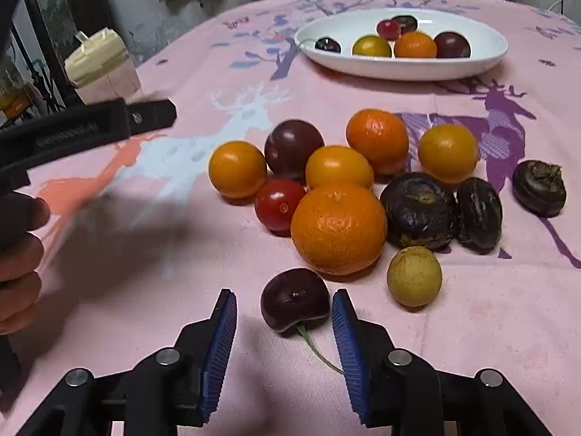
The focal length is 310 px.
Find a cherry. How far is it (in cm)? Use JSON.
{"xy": [295, 300], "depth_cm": 12.5}
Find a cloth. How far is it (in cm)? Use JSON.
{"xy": [513, 331], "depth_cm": 10.6}
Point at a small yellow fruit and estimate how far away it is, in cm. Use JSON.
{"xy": [414, 276], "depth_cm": 11.9}
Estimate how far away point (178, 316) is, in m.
0.15
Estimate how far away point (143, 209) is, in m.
0.22
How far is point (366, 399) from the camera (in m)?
0.06
